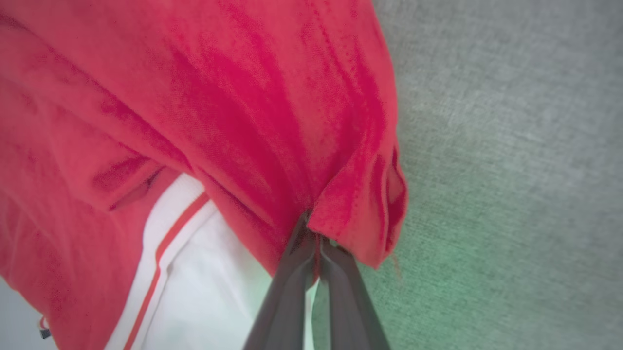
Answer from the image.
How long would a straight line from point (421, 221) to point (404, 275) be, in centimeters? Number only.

2.4

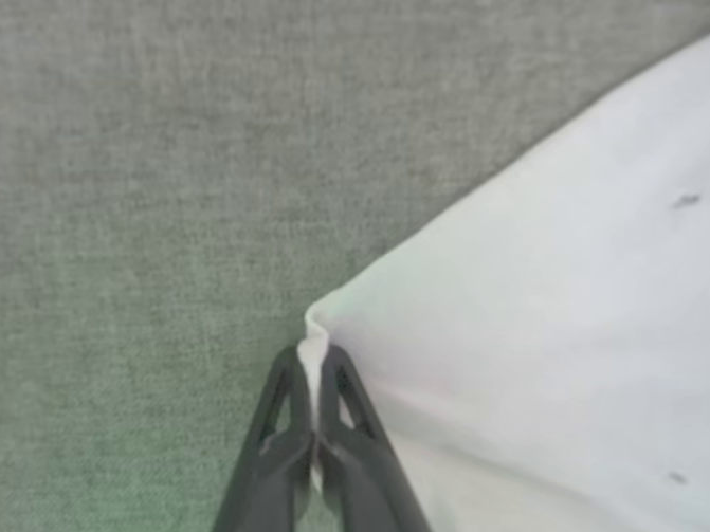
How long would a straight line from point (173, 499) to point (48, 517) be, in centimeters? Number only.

3.1

